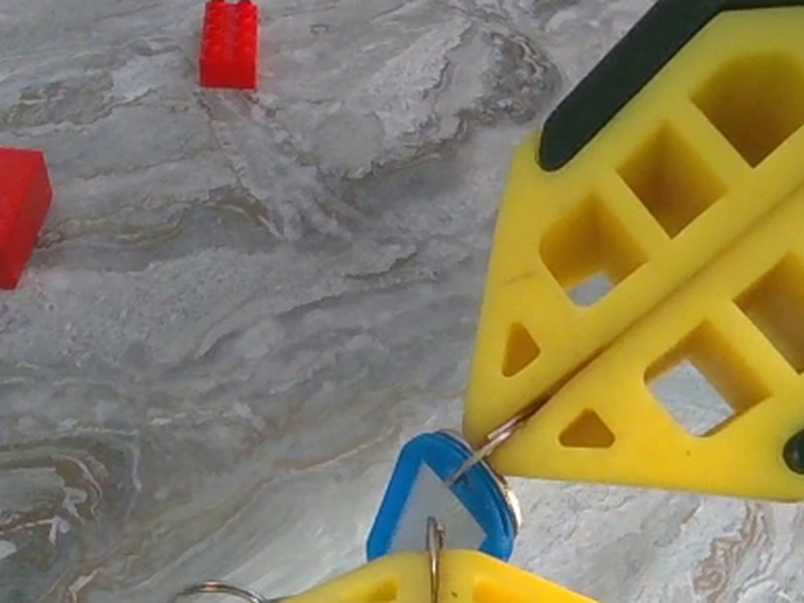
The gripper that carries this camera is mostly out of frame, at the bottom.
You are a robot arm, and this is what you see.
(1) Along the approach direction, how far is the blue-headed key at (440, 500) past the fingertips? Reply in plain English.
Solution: Around 1.8 cm to go.
